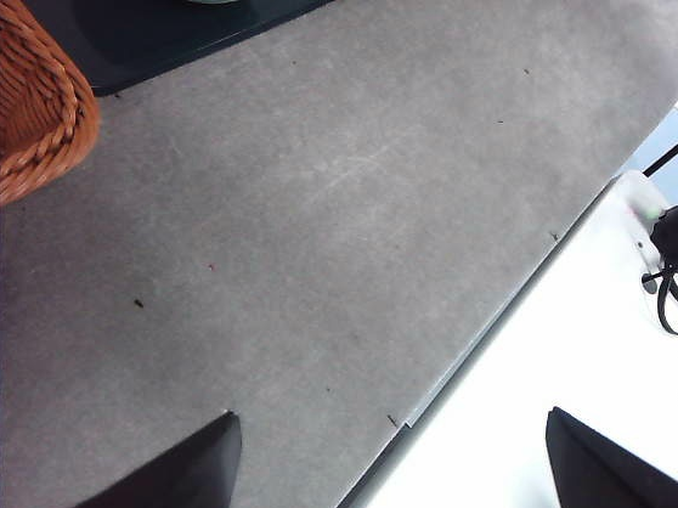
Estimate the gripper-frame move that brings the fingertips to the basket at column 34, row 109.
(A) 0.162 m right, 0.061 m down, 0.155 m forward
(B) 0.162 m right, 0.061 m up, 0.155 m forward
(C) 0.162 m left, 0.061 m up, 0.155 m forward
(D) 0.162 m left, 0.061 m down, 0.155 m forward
C
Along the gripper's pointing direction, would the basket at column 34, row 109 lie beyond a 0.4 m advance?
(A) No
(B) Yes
A
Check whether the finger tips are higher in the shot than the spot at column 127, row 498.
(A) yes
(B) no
A
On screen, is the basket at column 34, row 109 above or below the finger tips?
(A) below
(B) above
B
